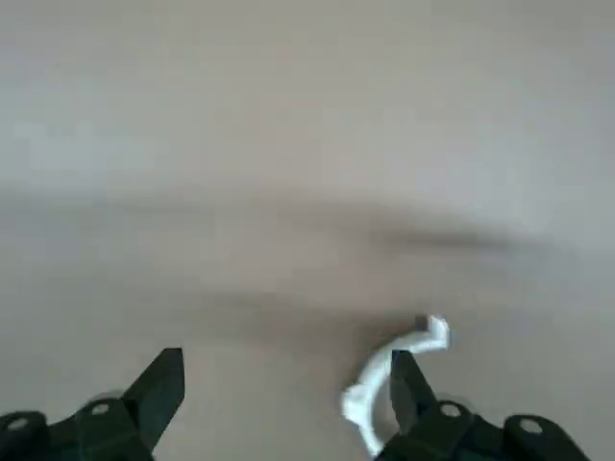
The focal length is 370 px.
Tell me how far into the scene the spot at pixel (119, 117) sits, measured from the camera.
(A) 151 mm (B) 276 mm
(B)
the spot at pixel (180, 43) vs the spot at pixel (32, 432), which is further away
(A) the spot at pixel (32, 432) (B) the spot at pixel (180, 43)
(B)
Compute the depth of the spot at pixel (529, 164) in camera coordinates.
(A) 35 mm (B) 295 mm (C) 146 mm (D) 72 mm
(B)
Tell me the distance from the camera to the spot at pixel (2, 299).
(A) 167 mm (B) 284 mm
(B)
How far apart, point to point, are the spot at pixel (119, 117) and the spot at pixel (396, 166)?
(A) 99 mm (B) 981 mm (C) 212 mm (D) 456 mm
(C)
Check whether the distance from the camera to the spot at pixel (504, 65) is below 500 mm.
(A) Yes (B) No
(A)
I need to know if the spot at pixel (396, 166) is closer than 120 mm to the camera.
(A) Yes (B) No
(B)
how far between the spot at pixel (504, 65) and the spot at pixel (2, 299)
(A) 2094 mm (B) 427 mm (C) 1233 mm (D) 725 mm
(B)
